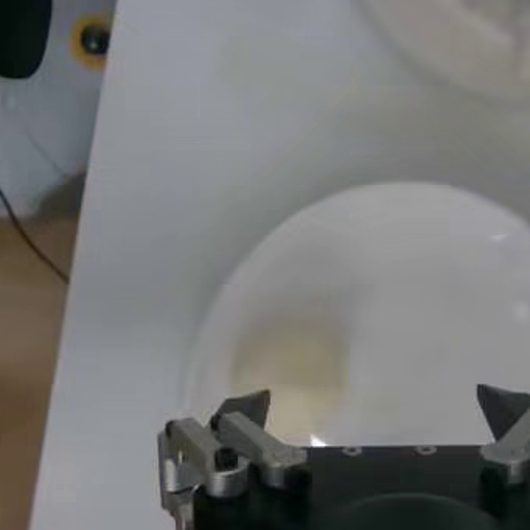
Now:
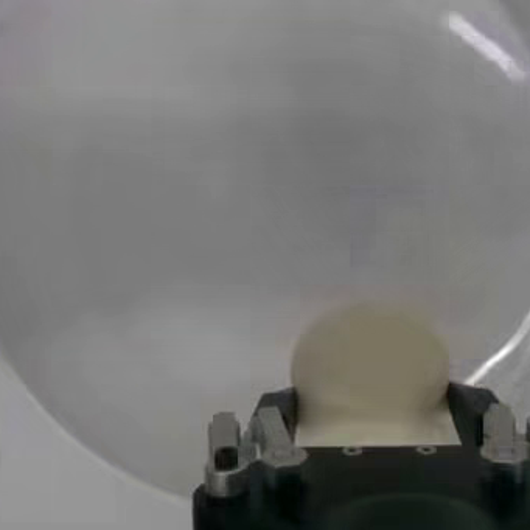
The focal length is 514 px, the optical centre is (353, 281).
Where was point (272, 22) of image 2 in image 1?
[419, 267]
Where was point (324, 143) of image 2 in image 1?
[433, 353]
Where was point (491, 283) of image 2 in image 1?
out of view
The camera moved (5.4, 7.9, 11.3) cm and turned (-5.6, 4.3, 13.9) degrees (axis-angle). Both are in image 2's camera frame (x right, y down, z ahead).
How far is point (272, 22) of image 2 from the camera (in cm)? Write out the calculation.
In image 1: (419, 267)
Lens distortion: small
Corrected for the turn = (419, 267) rotated by (5.6, -4.3, -13.9) degrees = (369, 206)
Parallax in y = 206 - 22 = 184 px
Pixels from centre = 206 - 281 = -75 px
Depth = (focal length * move down - pixels from centre * move ahead) / parallax = (514 * 7.9 - (-75) * 11.3) / 184 = (4060.6 - (-847.5)) / 184 = 4908.1 / 184 = 26.7 cm
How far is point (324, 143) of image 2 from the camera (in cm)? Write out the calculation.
In image 1: (433, 353)
Lens distortion: small
Corrected for the turn = (433, 353) rotated by (5.6, -4.3, -13.9) degrees = (402, 286)
Parallax in y = 286 - 143 = 143 px
Pixels from centre = 286 - 281 = 5 px
Depth = (focal length * move down - pixels from centre * move ahead) / parallax = (514 * 7.9 - 5 * 11.3) / 143 = (4060.6 - 56.5) / 143 = 4004.1 / 143 = 28.0 cm
